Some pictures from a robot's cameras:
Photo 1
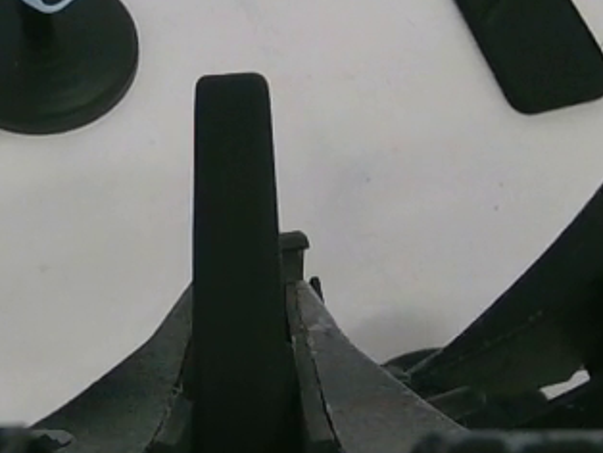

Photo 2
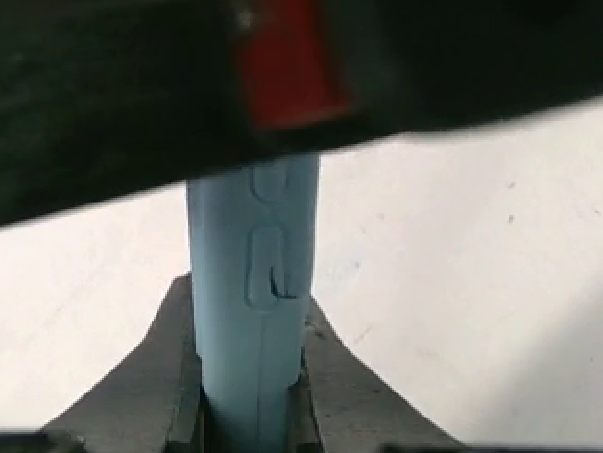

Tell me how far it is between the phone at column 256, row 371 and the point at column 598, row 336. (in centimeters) 23.4
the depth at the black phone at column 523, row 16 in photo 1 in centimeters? 50.3
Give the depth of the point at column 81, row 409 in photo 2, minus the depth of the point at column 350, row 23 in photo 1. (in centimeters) -40.1
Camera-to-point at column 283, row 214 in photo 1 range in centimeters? 41.9
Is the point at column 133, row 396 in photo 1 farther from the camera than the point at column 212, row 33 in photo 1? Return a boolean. False
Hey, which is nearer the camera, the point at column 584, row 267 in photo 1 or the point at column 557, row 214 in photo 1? point at column 584, row 267 in photo 1
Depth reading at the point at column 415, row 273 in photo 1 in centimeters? 41.8
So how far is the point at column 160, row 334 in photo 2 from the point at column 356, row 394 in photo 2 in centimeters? 3.5
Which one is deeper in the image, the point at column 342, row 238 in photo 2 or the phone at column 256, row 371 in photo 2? point at column 342, row 238 in photo 2
